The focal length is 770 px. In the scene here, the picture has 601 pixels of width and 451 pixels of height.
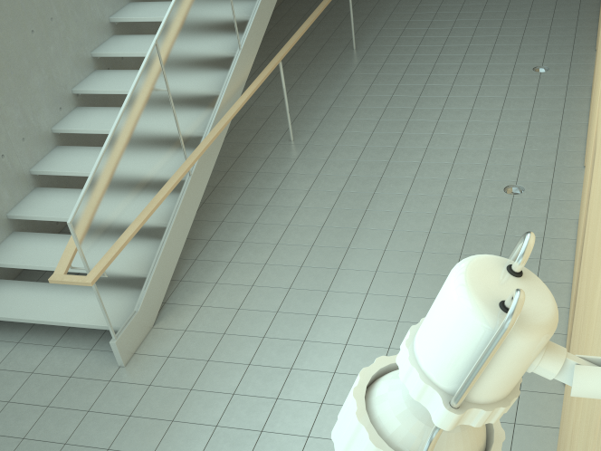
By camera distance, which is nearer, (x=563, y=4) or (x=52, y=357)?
(x=52, y=357)

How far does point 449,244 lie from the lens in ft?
21.7

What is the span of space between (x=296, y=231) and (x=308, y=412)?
94.3 inches

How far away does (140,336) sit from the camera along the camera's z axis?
5.97 metres

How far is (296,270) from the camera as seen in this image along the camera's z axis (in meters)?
6.58

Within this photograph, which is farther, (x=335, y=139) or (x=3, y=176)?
(x=335, y=139)

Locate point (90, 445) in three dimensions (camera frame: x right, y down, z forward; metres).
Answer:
(-1.40, 1.43, 5.05)

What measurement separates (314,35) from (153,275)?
634 centimetres

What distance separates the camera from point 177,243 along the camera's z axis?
6552mm

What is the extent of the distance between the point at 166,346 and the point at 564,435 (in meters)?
3.75

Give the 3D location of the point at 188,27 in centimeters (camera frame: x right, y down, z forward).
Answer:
(-86, -148, 681)

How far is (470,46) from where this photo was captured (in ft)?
34.7

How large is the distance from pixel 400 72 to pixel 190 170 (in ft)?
13.6

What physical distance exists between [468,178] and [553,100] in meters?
1.94

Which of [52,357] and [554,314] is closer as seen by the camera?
[554,314]

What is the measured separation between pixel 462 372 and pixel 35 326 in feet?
20.9

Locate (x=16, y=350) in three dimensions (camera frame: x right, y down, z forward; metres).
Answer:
(-2.20, 0.96, 6.11)

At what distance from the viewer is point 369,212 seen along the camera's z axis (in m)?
7.26

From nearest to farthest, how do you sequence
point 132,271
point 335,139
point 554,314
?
point 554,314
point 132,271
point 335,139

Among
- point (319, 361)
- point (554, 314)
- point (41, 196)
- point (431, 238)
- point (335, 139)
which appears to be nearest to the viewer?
point (554, 314)

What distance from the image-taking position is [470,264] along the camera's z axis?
1.51 feet

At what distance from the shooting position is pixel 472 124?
858 cm

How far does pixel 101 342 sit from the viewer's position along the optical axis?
238 inches
